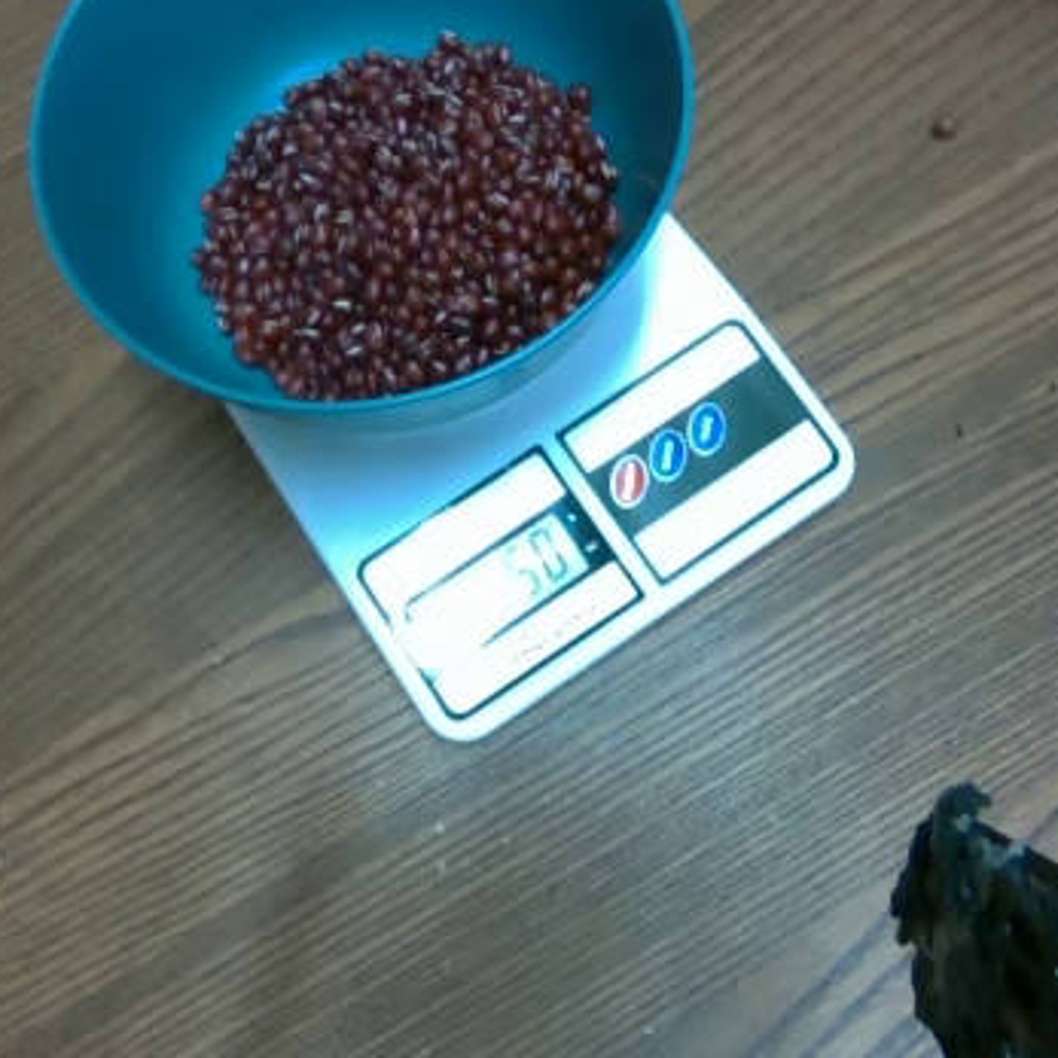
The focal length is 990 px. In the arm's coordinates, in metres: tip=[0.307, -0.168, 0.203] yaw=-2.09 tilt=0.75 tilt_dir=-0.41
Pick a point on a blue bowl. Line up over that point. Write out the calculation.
Blue bowl: pixel (190, 38)
Spot straight below the gripper: (514, 827)
Error right in the image ≈ -0.091 m
Error up in the image ≈ 0.223 m
Image right, in the arm's axes = (cos(yaw), sin(yaw)) = (cos(-2.09), sin(-2.09)) = (-0.496, -0.868)
Image up, in the arm's axes = (-sin(yaw), cos(yaw)) = (0.868, -0.496)
Move = error right × image right + error up × image up = -0.091 × (-0.496, -0.868) + 0.223 × (0.868, -0.496) = (0.239, -0.032) m
Goal = tip + move = (0.307, -0.168) + (0.239, -0.032) = (0.546, -0.200) m
Length of the move = √(0.239² + (-0.032)²) = 0.241 m
Already lined up (within 0.02 m)? 0.241 ≥ 0.02, so no
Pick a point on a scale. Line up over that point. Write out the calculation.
Scale: pixel (516, 525)
Spot straight below the gripper: (514, 827)
Error right in the image ≈ 0.002 m
Error up in the image ≈ 0.087 m
Image right, in the arm's axes = (cos(yaw), sin(yaw)) = (cos(-2.09), sin(-2.09)) = (-0.496, -0.868)
Image up, in the arm's axes = (-sin(yaw), cos(yaw)) = (0.868, -0.496)
Move = error right × image right + error up × image up = 0.002 × (-0.496, -0.868) + 0.087 × (0.868, -0.496) = (0.075, -0.045) m
Goal = tip + move = (0.307, -0.168) + (0.075, -0.045) = (0.382, -0.213) m
Length of the move = √(0.075² + (-0.045)²) = 0.087 m
Already lined up (within 0.02 m)? 0.087 ≥ 0.02, so no
